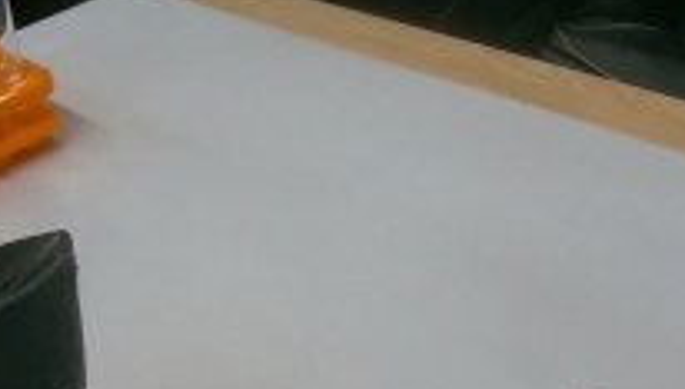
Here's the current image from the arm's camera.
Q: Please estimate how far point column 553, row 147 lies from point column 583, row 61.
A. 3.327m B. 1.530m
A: B. 1.530m
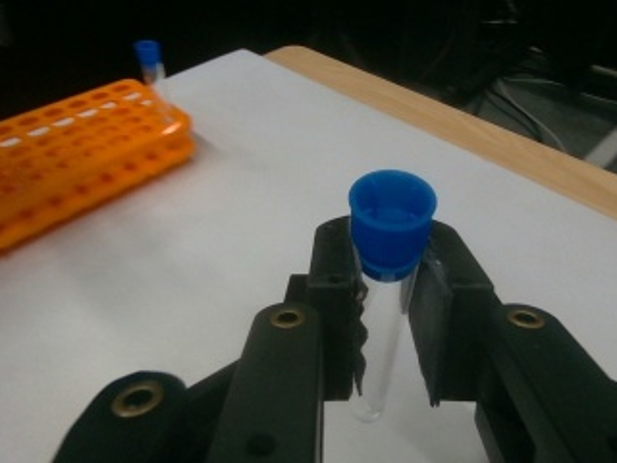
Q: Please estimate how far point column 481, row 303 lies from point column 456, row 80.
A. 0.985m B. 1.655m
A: B. 1.655m
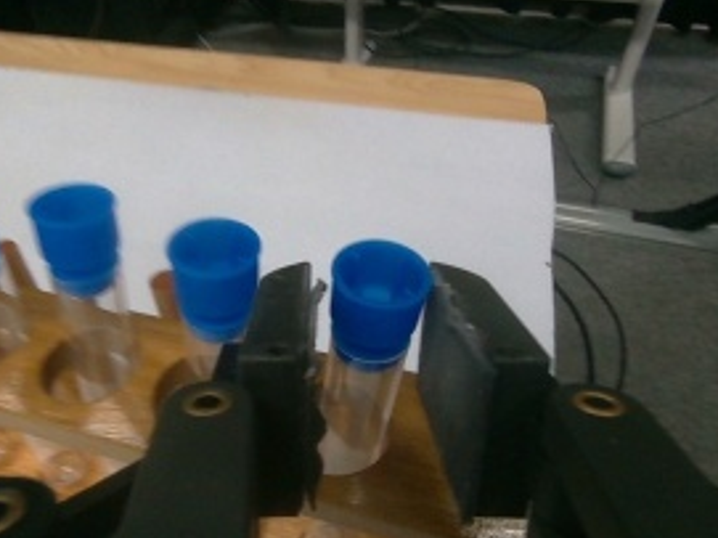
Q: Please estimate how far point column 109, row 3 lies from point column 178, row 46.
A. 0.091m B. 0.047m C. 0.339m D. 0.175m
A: C. 0.339m
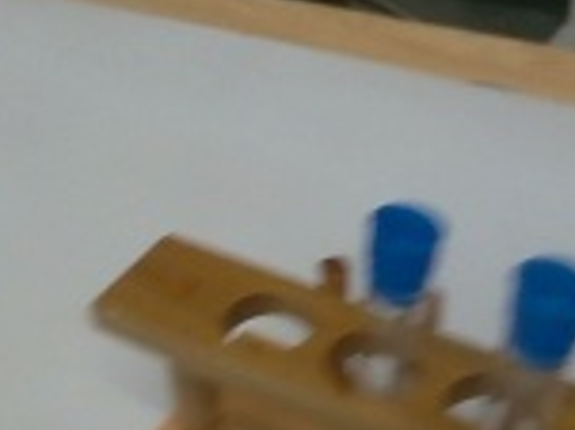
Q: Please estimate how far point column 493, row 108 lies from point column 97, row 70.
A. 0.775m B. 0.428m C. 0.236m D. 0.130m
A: C. 0.236m
